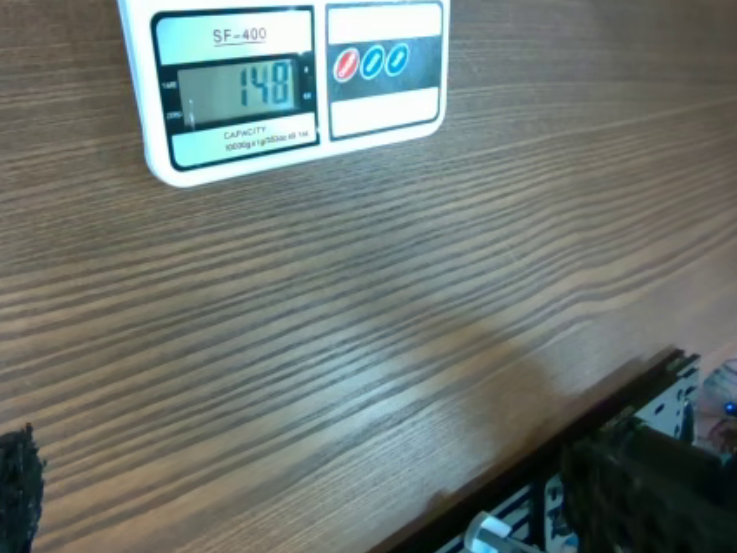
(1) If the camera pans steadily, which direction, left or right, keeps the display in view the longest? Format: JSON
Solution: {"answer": "left"}
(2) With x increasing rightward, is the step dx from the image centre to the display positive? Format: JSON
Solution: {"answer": "no"}
